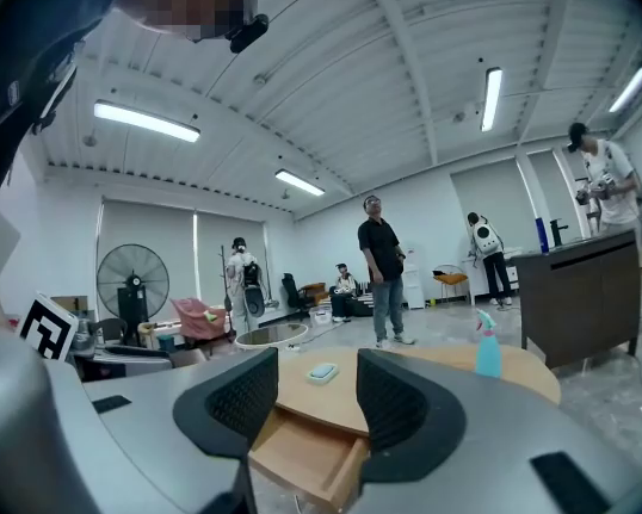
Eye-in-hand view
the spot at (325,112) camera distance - 75.1 inches
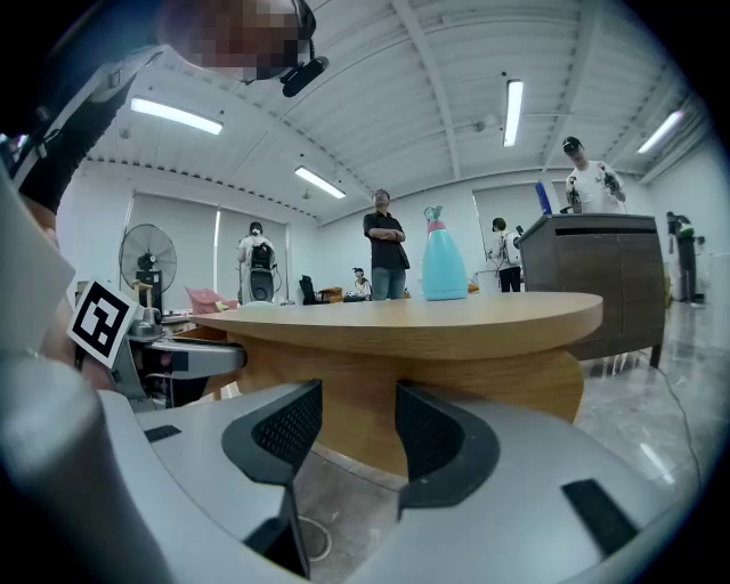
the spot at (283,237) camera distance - 150.9 inches
